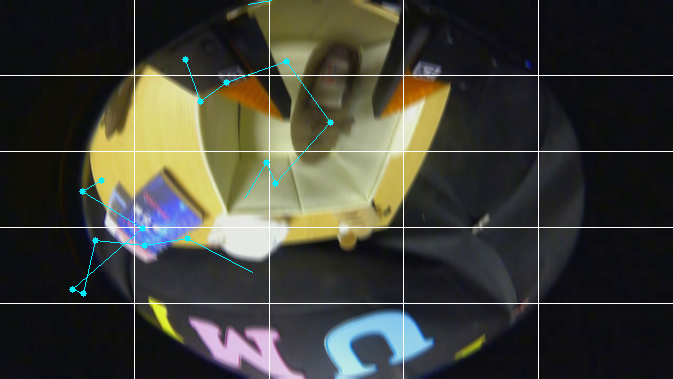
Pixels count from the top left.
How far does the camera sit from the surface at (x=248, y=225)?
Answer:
About 11.0in
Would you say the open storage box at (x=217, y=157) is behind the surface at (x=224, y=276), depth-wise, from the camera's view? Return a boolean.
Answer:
False
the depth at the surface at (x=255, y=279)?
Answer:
About 16.5in
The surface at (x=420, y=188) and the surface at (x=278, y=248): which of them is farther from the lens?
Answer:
The surface at (x=420, y=188)
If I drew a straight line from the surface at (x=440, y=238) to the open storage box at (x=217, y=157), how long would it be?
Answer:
About 30.9in
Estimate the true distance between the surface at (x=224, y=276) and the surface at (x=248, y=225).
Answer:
About 13.7in
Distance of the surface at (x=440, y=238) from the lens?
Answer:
About 23.1in
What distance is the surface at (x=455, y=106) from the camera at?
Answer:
About 22.3in
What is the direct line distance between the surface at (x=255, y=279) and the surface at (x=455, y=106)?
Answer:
About 43.7in
